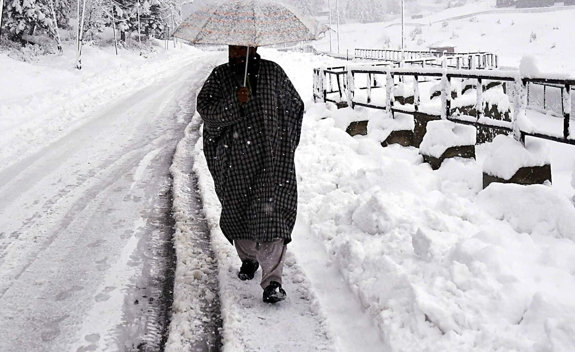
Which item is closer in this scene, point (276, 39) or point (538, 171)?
point (276, 39)

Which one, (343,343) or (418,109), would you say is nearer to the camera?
(343,343)

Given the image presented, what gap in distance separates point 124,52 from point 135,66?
15.7m

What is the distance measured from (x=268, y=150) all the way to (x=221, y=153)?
40 centimetres

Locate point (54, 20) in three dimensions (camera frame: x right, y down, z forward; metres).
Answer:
(-17.13, -11.47, 38.60)

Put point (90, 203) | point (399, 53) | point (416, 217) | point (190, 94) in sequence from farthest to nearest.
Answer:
point (399, 53), point (190, 94), point (90, 203), point (416, 217)

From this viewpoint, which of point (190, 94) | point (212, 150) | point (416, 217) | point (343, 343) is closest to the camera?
point (343, 343)

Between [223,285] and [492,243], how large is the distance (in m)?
2.09

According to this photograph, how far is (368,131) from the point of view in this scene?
1053 cm

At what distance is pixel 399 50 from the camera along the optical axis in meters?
49.5

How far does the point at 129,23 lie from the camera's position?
51393 mm

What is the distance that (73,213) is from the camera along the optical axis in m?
5.97

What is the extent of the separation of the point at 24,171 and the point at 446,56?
3293 centimetres

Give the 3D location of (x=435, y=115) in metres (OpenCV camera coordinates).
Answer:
(2.54, -1.06, 9.60)

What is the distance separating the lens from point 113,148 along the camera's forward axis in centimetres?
976

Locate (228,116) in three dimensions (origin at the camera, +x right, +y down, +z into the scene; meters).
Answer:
(-0.44, -0.45, 4.01)

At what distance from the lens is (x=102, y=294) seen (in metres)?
3.99

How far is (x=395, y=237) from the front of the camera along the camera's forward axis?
463cm

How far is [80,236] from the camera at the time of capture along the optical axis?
5.26 metres

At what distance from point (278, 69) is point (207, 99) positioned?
0.60 meters

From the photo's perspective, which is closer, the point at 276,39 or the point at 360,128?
the point at 276,39

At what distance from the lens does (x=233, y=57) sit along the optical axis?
3.96 meters

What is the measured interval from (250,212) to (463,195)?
332 cm
